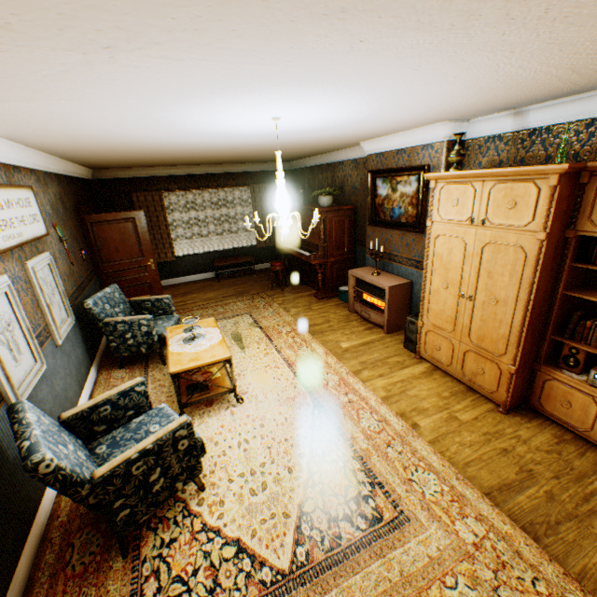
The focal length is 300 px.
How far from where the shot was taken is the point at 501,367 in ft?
10.9

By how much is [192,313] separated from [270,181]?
494 centimetres

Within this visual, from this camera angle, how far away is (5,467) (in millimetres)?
2225

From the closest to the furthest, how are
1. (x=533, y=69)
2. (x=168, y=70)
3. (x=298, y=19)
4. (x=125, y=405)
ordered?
(x=298, y=19) < (x=168, y=70) < (x=533, y=69) < (x=125, y=405)

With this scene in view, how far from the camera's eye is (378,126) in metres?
3.89

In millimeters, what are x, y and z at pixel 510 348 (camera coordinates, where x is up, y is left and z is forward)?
(-531, -2259, 3178)

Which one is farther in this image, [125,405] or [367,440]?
[367,440]

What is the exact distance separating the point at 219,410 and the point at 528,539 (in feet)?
10.1

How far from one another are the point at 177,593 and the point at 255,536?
587 mm

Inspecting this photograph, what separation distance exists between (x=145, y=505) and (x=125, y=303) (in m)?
3.61

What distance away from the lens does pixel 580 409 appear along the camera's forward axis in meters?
2.93

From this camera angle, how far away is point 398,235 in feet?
17.1

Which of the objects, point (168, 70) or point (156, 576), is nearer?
point (168, 70)

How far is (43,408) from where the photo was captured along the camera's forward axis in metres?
2.93

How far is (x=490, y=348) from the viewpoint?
11.1 feet

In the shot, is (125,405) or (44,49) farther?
(125,405)

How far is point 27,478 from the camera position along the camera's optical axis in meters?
2.46

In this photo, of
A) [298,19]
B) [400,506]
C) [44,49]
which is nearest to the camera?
[298,19]

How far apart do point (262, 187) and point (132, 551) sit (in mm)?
8620

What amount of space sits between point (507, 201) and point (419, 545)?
10.1 ft

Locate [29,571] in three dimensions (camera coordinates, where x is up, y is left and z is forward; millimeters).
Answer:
(-2033, 2006, 2225)

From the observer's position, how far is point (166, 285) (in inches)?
348

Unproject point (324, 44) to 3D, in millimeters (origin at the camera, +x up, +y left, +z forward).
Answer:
(1234, -125, 1449)
